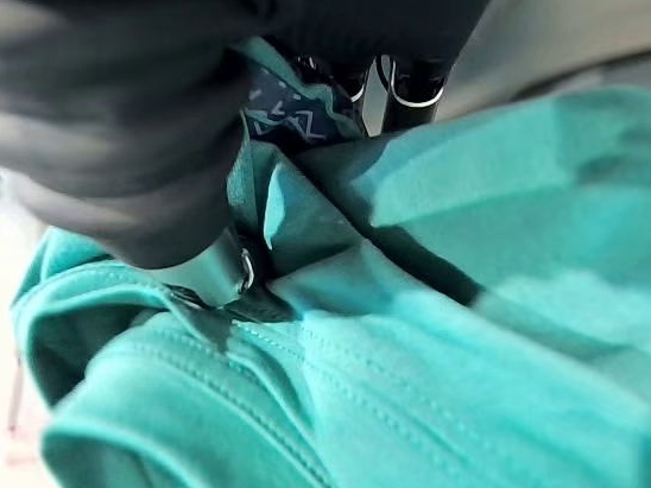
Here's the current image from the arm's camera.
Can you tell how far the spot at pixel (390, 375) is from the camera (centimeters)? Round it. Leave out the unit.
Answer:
8
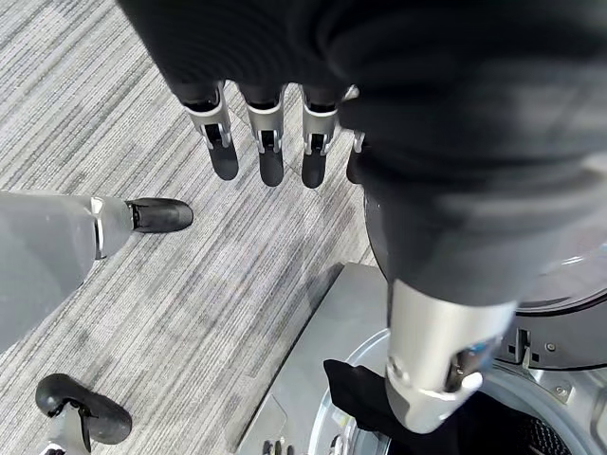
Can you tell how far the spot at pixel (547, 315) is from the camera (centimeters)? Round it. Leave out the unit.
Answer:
34
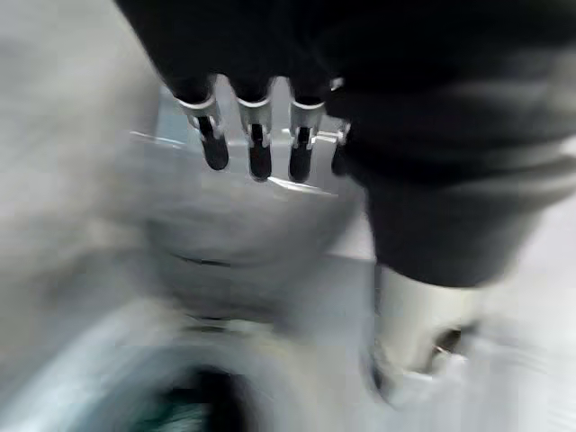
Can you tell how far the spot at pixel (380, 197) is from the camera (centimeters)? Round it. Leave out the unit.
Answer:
7
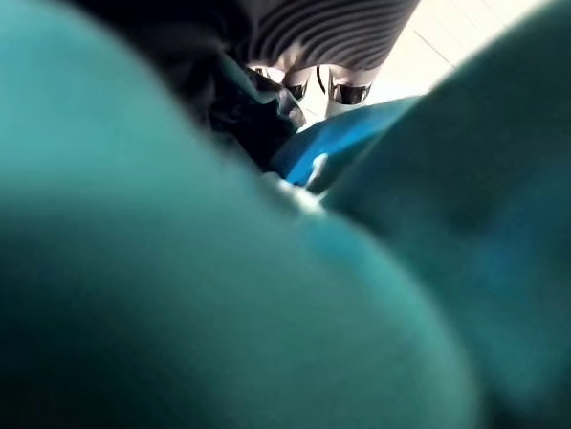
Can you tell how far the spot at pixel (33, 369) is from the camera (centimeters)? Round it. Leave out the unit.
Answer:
6
